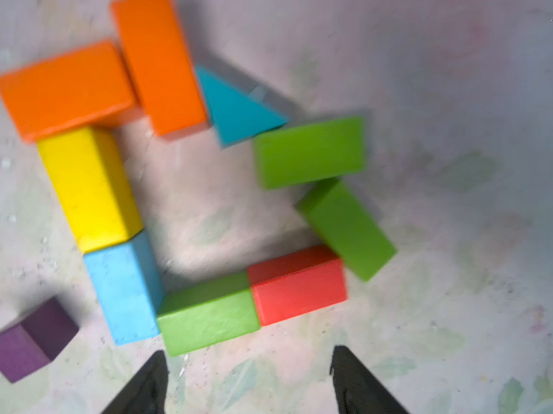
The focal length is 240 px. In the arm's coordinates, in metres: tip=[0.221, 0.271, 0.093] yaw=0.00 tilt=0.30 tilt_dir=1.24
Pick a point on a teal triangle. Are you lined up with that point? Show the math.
Teal triangle: pixel (240, 117)
Where the gripper would land: (234, 282)
Error right in the picture: about 0.002 m
Error up in the picture: about 0.092 m
Picture right, in the arm's axes = (cos(yaw), sin(yaw)) = (cos(0.00), sin(0.00)) = (1.000, 0.000)
Picture up, in the arm's axes = (-sin(yaw), cos(yaw)) = (0.000, 1.000)
Move = error right * picture right + error up * picture up = 0.002 * (1.000, 0.000) + 0.092 * (0.000, 1.000) = (0.002, 0.092) m
Goal = tip + move = (0.221, 0.271) + (0.002, 0.092) = (0.223, 0.363) m
Distance to move = sqrt(0.002^2 + 0.092^2) = 0.092 m
Lined up (within 0.02 m)? 0.092 >= 0.02, so no
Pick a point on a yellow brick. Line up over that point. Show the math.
Yellow brick: pixel (82, 159)
Where the gripper would land: (234, 282)
Error right in the picture: about -0.081 m
Error up in the picture: about 0.071 m
Picture right, in the arm's axes = (cos(yaw), sin(yaw)) = (cos(0.00), sin(0.00)) = (1.000, 0.000)
Picture up, in the arm's axes = (-sin(yaw), cos(yaw)) = (0.000, 1.000)
Move = error right * picture right + error up * picture up = -0.081 * (1.000, 0.000) + 0.071 * (0.000, 1.000) = (-0.081, 0.071) m
Goal = tip + move = (0.221, 0.271) + (-0.081, 0.071) = (0.140, 0.342) m
Distance to move = sqrt((-0.081)^2 + 0.071^2) = 0.108 m
Lined up before the move (within 0.02 m)? 0.108 >= 0.02, so no
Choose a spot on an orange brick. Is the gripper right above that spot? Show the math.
Orange brick: pixel (72, 91)
Where the gripper would land: (234, 282)
Error right in the picture: about -0.082 m
Error up in the picture: about 0.102 m
Picture right, in the arm's axes = (cos(yaw), sin(yaw)) = (cos(0.00), sin(0.00)) = (1.000, 0.000)
Picture up, in the arm's axes = (-sin(yaw), cos(yaw)) = (0.000, 1.000)
Move = error right * picture right + error up * picture up = -0.082 * (1.000, 0.000) + 0.102 * (0.000, 1.000) = (-0.082, 0.102) m
Goal = tip + move = (0.221, 0.271) + (-0.082, 0.102) = (0.139, 0.373) m
Distance to move = sqrt((-0.082)^2 + 0.102^2) = 0.131 m
Lined up (within 0.02 m)? 0.131 >= 0.02, so no
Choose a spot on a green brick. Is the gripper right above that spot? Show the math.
Green brick: pixel (207, 314)
Where the gripper would land: (234, 282)
Error right in the picture: about -0.018 m
Error up in the picture: about -0.018 m
Picture right, in the arm's axes = (cos(yaw), sin(yaw)) = (cos(0.00), sin(0.00)) = (1.000, 0.000)
Picture up, in the arm's axes = (-sin(yaw), cos(yaw)) = (0.000, 1.000)
Move = error right * picture right + error up * picture up = -0.018 * (1.000, 0.000) + (-0.018) * (0.000, 1.000) = (-0.018, -0.018) m
Goal = tip + move = (0.221, 0.271) + (-0.018, -0.018) = (0.203, 0.253) m
Distance to move = sqrt((-0.018)^2 + (-0.018)^2) = 0.025 m
Lined up (within 0.02 m)? 0.025 >= 0.02, so no
